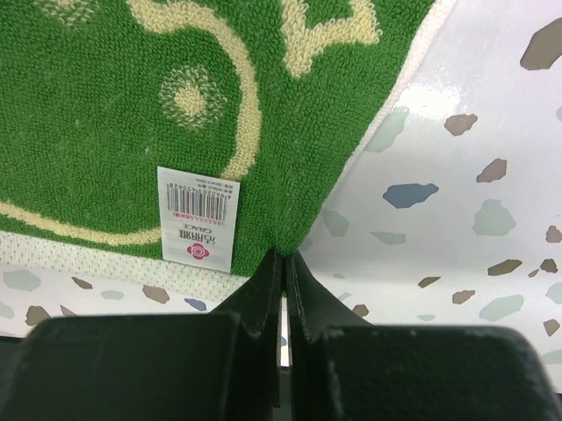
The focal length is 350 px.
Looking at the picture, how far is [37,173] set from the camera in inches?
5.05

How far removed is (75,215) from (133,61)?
70 millimetres

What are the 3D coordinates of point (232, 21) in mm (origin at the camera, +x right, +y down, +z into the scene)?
(-16, -55, 97)

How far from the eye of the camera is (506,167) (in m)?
0.122

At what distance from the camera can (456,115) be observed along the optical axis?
4.43 inches

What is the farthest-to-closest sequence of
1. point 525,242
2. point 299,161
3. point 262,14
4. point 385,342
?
point 525,242, point 299,161, point 262,14, point 385,342

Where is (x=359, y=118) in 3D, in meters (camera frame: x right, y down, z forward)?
(0.023, -0.031, 0.110)

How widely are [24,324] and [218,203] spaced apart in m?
0.147

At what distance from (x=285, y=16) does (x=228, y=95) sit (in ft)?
0.094

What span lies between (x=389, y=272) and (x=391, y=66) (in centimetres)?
8.9

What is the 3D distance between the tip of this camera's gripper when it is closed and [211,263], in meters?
0.033

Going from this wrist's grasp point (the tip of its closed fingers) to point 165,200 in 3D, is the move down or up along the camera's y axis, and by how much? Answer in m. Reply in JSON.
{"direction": "up", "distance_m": 0.024}

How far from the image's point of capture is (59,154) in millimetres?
124

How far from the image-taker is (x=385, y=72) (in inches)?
4.02

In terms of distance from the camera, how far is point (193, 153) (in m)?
0.121

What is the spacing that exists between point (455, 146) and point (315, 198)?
5.2cm

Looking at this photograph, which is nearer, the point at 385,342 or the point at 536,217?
the point at 385,342

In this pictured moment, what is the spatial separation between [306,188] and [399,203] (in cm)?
3.8

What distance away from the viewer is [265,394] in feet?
0.206

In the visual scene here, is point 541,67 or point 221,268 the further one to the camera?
point 221,268

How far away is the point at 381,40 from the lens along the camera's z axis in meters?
0.097

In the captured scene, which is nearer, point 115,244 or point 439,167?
point 439,167

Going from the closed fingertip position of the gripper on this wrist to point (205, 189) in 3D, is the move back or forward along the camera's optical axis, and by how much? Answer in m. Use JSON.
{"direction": "back", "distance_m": 0.021}

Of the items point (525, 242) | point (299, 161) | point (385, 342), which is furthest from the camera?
point (525, 242)

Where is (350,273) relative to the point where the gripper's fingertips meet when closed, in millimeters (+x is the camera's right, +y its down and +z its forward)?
(30, 8, 6)

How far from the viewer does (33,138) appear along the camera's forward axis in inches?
4.73

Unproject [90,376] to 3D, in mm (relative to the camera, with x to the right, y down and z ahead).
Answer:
(-18, 14, 30)
